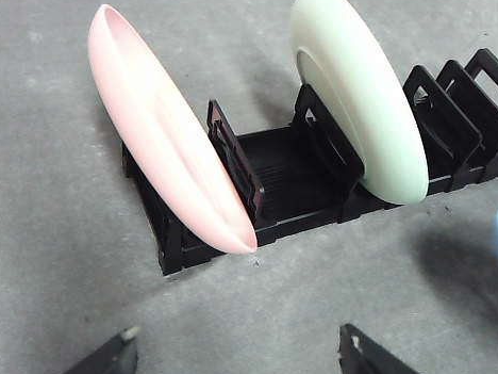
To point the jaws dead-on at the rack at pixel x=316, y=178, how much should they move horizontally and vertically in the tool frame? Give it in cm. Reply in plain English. The in-plane displacement from the gripper axis to the rack at pixel x=316, y=178 amounts to 7.4 cm right and 5.0 cm down.
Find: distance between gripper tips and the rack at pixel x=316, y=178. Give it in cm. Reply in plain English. The gap from the gripper tips to the rack at pixel x=316, y=178 is around 36.1 cm.
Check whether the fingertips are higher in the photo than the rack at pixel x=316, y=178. No.
